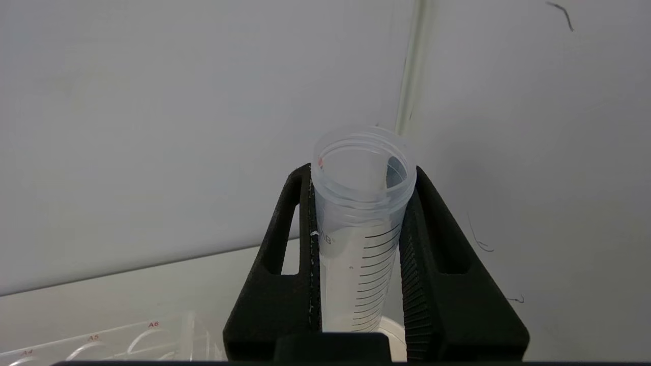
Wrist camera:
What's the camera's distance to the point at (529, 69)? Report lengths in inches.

6.1 inches

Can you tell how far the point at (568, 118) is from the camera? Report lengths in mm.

141 millimeters

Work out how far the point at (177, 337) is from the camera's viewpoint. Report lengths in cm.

21.9 centimeters

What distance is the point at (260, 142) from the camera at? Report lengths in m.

0.270 meters

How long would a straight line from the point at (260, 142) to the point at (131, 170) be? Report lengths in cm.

10.1 centimeters

